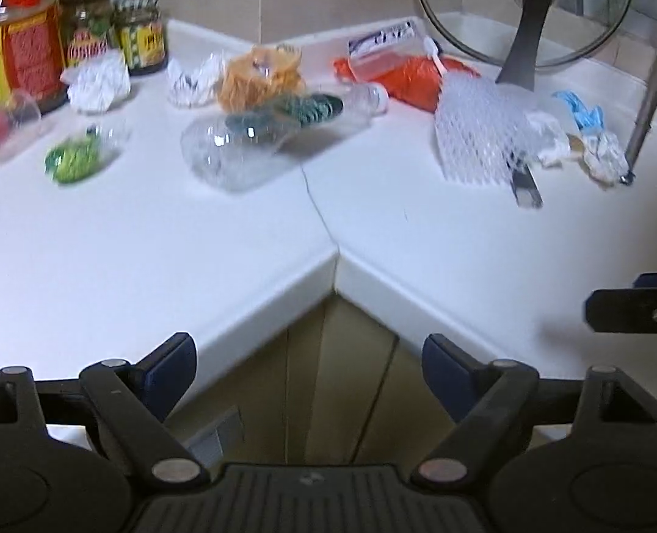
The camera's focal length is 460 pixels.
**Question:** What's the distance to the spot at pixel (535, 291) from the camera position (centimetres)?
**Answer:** The depth is 28.4 cm.

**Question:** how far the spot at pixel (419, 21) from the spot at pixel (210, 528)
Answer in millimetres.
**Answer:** Looks like 691 mm.

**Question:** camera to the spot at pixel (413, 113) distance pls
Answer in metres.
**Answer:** About 0.467 m from the camera.

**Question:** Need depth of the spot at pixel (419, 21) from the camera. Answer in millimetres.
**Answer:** Depth: 597 mm.

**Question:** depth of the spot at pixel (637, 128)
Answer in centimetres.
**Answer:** Depth: 37.6 cm.

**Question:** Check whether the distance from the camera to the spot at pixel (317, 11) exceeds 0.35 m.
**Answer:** yes

